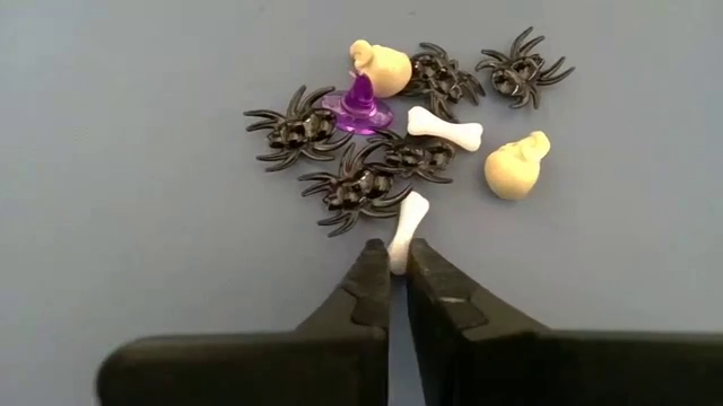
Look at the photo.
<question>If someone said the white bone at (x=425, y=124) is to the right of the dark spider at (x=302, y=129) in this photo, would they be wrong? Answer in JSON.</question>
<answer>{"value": "no"}</answer>
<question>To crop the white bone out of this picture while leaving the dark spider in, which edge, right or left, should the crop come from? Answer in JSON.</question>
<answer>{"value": "right"}</answer>
